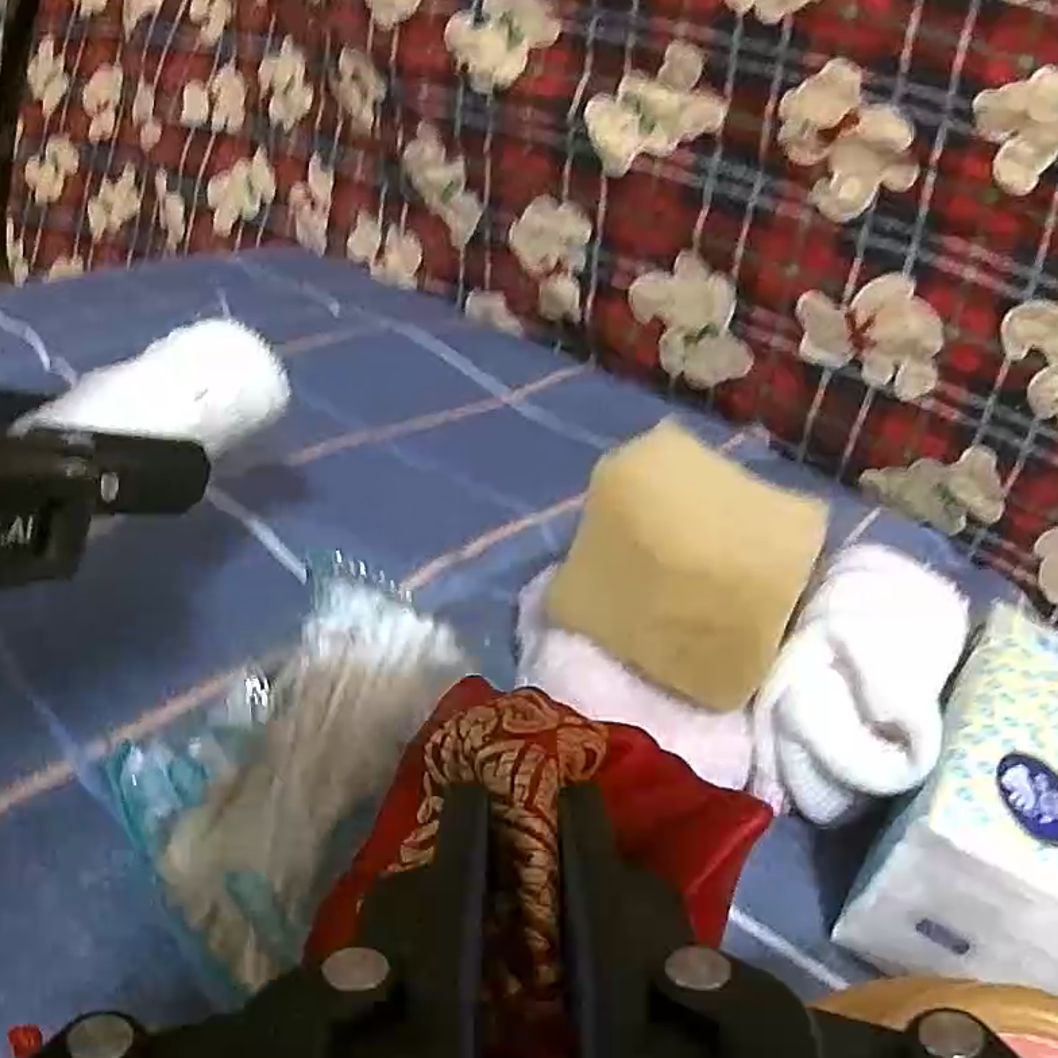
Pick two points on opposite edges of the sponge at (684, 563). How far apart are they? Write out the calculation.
Physical size ≈ 5.4 cm
Edges: (585, 508), (787, 621)
Size in the image = √((787 − 585)² + (621 − 508)²) = 231 px
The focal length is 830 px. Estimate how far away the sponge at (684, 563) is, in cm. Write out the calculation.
Depth = focal length × physical size / size in the image = 830 × 5.4 / 231 = 19.4 cm
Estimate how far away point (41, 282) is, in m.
0.418
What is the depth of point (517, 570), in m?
0.281
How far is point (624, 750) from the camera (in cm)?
12.6
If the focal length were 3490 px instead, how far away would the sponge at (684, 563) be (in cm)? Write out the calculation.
Depth = focal length × physical size / size in the image = 3490 × 5.4 / 231 = 81.6 cm
